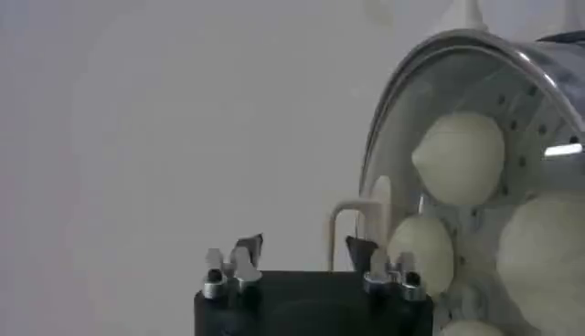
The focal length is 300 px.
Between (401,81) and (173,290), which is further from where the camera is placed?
(173,290)

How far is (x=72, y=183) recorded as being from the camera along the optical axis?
507 mm

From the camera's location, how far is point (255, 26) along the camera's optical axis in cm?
51.7

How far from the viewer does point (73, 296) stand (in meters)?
0.518

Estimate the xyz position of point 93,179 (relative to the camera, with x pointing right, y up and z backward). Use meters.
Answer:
(-0.334, -0.019, -0.508)

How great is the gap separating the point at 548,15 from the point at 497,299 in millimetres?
338

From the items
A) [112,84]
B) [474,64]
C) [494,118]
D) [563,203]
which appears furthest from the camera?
[112,84]

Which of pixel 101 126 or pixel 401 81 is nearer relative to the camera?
pixel 401 81

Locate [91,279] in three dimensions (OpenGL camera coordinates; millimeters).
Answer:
(-344, -193, -518)

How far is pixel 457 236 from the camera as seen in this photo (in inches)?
10.69

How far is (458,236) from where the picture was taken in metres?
0.270

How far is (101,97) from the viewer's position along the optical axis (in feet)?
1.655

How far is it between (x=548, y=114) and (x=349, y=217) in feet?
1.248

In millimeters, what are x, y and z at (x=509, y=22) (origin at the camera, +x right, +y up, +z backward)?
(299, 199, -408)

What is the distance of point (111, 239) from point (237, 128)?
0.944 feet

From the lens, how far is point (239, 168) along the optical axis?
0.526 metres

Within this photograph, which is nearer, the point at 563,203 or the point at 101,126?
the point at 563,203

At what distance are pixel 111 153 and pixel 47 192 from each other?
0.127 metres

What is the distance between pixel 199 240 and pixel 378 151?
0.362m

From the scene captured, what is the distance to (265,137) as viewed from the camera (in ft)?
1.724

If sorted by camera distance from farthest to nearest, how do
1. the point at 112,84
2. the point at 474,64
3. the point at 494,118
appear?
the point at 112,84 > the point at 494,118 > the point at 474,64

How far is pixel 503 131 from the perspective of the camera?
0.218m

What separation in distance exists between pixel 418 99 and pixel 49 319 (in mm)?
666
